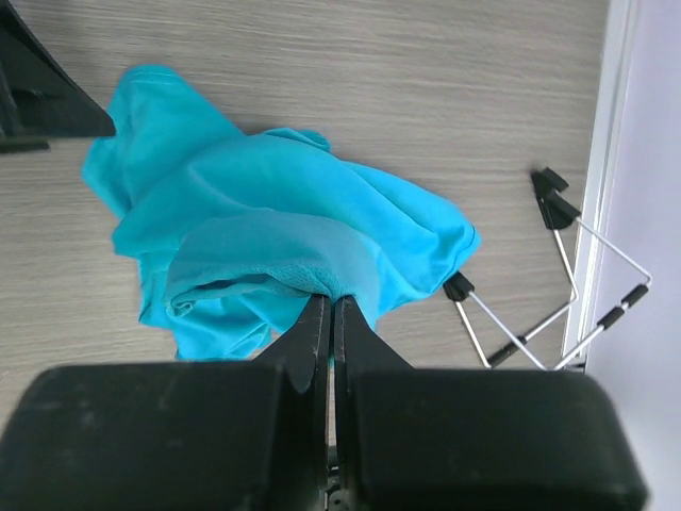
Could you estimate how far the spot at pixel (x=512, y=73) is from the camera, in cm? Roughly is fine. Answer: Somewhere near 43 cm.
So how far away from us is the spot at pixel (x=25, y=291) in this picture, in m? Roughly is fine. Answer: Looks like 0.33 m.
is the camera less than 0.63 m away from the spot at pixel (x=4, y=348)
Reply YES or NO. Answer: YES
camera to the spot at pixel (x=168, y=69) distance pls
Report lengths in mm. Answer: I'd say 327 mm.
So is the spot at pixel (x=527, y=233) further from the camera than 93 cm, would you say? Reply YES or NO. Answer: NO
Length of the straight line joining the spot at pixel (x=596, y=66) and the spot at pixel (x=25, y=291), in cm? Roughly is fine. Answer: roughly 60 cm
